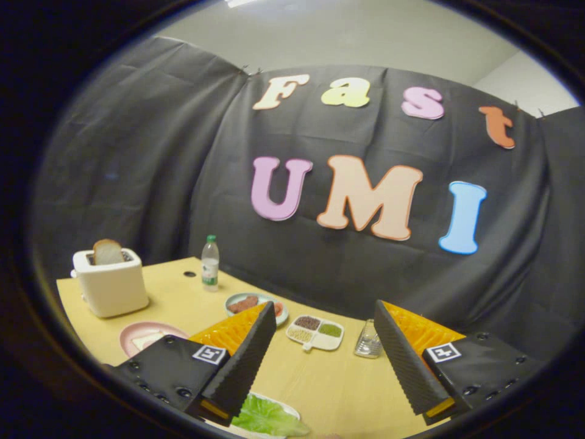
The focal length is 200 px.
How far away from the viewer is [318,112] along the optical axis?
720mm

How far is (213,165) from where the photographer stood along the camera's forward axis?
968 mm

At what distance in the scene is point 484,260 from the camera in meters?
0.45

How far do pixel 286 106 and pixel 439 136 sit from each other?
67.7 cm

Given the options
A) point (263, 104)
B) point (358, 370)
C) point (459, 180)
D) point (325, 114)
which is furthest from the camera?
point (263, 104)

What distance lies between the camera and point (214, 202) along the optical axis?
94.8 cm

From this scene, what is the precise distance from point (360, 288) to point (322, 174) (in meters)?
0.50

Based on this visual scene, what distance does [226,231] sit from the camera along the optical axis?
91.3 centimetres

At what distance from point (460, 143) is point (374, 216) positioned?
0.48 meters

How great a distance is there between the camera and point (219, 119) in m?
0.98

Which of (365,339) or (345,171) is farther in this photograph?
(345,171)

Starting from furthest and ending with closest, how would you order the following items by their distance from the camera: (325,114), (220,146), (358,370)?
(220,146) > (325,114) > (358,370)

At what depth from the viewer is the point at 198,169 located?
985mm

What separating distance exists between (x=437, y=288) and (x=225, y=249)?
927 mm

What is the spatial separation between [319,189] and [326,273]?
35.4 centimetres

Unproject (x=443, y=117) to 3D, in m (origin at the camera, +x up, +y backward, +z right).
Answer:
(0.474, -0.504, 0.550)

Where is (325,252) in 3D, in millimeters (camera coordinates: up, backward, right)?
(-138, -708, 116)

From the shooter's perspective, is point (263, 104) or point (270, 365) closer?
point (270, 365)

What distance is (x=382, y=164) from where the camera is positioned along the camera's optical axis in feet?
2.02

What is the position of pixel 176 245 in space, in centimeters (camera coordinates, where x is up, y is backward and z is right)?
(-14.9, -95.6, -64.6)

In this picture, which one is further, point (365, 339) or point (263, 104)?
point (263, 104)

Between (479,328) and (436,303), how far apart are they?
309 mm

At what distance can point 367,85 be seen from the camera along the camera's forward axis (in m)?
0.63
